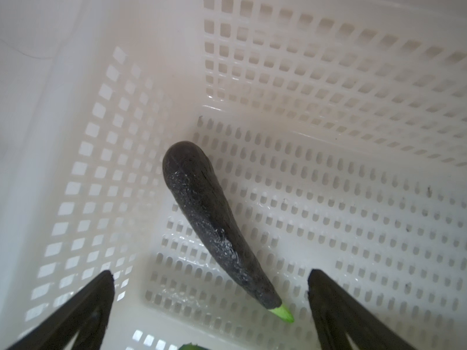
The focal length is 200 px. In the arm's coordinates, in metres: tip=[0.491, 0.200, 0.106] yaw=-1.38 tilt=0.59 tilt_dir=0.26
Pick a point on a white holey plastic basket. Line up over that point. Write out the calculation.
White holey plastic basket: pixel (348, 60)
Spot straight below the gripper: (212, 250)
Offset right in the picture ≈ 0.080 m
Offset up in the picture ≈ 0.111 m
Picture right, in the arm's axes = (cos(yaw), sin(yaw)) = (cos(-1.38), sin(-1.38)) = (0.190, -0.982)
Picture up, in the arm's axes = (-sin(yaw), cos(yaw)) = (0.982, 0.190)
Move = offset right × picture right + offset up × picture up = 0.080 × (0.190, -0.982) + 0.111 × (0.982, 0.190) = (0.124, -0.057) m
New position = tip + move = (0.491, 0.200) + (0.124, -0.057) = (0.615, 0.143) m
Length of the move = √(0.124² + (-0.057)²) = 0.136 m
Lined up before moving (within 0.02 m)? 0.136 ≥ 0.02, so no
